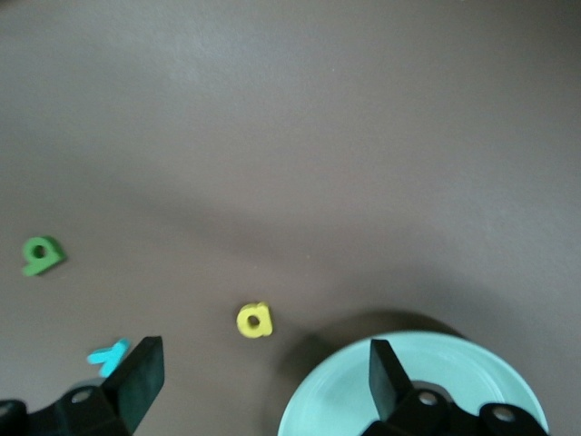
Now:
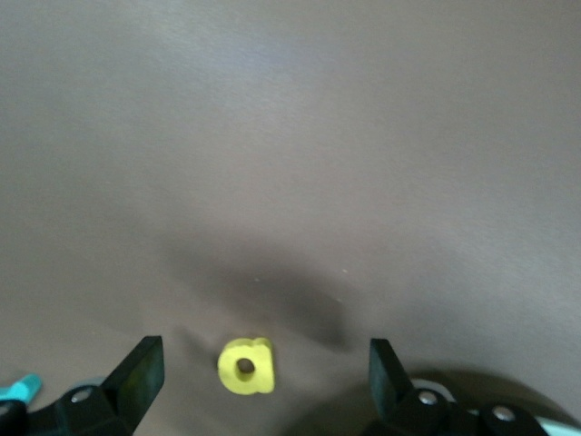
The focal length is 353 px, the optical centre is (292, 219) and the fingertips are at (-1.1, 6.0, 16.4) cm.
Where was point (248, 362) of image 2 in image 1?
[254, 318]
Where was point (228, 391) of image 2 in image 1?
[243, 336]
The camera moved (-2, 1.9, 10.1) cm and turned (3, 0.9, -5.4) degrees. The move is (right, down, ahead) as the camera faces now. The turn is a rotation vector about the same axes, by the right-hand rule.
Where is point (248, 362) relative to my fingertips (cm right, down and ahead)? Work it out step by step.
Match in image 1: (254, 318)
Lens distortion: small
Corrected for the turn = (254, 318) rotated by (-3, -0.9, 5.4) degrees = (238, 334)
Shift in y = 334 - 362 = -28 px
Pixels from centre = 334 - 219 = 115 px
Depth = (focal length * move down - pixels from centre * move ahead) / shift = (353 * 1.9 - 115 * 10.1) / (-28) = (670.7 - 1161.5) / (-28) = -490.8 / (-28) = 17.5 cm
Right of the camera = (x - centre x) * depth / focal length = (248 - 292) * 17.5 / 353 = -2.2 cm
Down from the camera = (y - centre y) * depth / focal length = (362 - 219) * 17.5 / 353 = 7.1 cm
Offset = (right, down, depth) - fingertips = (-2.2, 7.1, 17.5) - (-1.1, 6.0, 16.4) = (-1.1, 1.1, 1.1) cm
Between the fingers? maybe
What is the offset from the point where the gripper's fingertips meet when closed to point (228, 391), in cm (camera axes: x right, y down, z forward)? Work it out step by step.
Match in image 1: (243, 336)
Lens distortion: small
Corrected for the turn = (243, 336) rotated by (-3, -0.9, 5.4) degrees = (224, 352)
Shift in y = 352 - 391 = -39 px
Pixels from centre = 352 - 219 = 133 px
Depth = (focal length * move down - pixels from centre * move ahead) / shift = (353 * 1.9 - 133 * 10.1) / (-39) = (670.7 - 1343.3) / (-39) = -672.6 / (-39) = 17.2 cm
Right of the camera = (x - centre x) * depth / focal length = (228 - 292) * 17.2 / 353 = -3.1 cm
Down from the camera = (y - centre y) * depth / focal length = (391 - 219) * 17.2 / 353 = 8.4 cm
Offset = (right, down, depth) - fingertips = (-3.1, 8.4, 17.2) - (-1.1, 6.0, 16.4) = (-2.0, 2.4, 0.8) cm
Between the fingers? no
